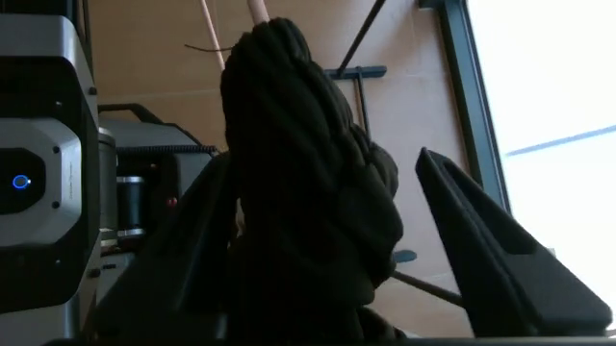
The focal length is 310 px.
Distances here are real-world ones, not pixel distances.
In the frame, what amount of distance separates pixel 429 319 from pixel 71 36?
1352 mm

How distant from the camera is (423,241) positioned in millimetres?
1240

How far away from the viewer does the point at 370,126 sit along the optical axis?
4.189 feet

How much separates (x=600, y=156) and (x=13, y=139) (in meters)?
1.490

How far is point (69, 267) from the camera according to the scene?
335 mm

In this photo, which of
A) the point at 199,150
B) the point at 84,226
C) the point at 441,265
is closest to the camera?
the point at 84,226

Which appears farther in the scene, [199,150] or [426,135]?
[426,135]

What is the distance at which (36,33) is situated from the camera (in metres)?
0.344

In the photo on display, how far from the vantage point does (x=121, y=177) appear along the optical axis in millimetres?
891

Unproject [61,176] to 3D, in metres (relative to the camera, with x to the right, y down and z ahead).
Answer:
(-0.272, 0.004, 0.340)

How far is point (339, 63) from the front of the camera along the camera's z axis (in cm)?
130.6

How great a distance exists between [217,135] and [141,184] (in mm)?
348

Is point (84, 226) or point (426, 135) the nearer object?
point (84, 226)

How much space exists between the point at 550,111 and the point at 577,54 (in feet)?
0.685

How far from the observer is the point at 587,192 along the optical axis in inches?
43.20

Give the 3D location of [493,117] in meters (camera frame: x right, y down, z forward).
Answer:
(0.784, -0.234, 1.306)

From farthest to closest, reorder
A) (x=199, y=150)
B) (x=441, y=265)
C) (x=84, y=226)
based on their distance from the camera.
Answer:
(x=441, y=265) → (x=199, y=150) → (x=84, y=226)

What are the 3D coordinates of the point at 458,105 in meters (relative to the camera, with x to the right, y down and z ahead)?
(0.649, -0.291, 1.331)

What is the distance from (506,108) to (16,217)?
1.577m

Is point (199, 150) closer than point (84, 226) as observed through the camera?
No

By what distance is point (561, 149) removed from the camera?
1.164m

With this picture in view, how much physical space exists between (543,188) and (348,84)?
897 millimetres

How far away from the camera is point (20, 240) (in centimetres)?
32.3
